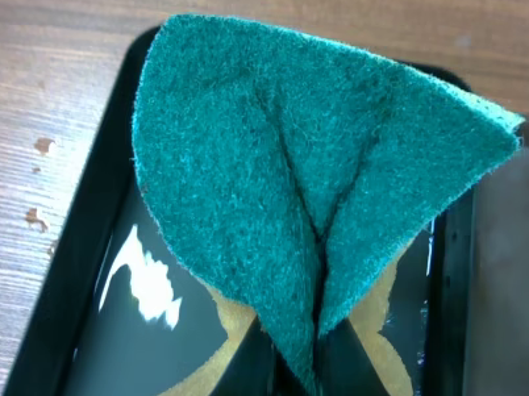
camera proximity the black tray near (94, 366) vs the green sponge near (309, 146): green sponge
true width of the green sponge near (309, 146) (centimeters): 5.8
